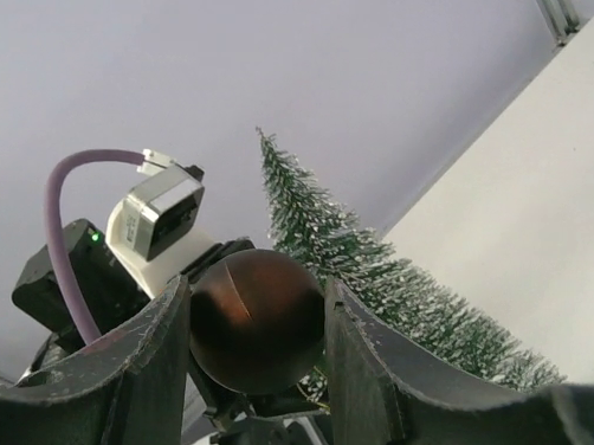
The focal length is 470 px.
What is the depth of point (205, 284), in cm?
14.3
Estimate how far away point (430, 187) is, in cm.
75.3
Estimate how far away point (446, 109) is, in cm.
76.6
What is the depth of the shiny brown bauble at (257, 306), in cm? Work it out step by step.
Real size ≈ 4.4 cm
Opposite edges: (257, 250), (257, 394)
Apparent size = 394 - 250 = 144 px
Depth = focal length × real size / apparent size = 470 × 4.4 / 144 = 14.4 cm
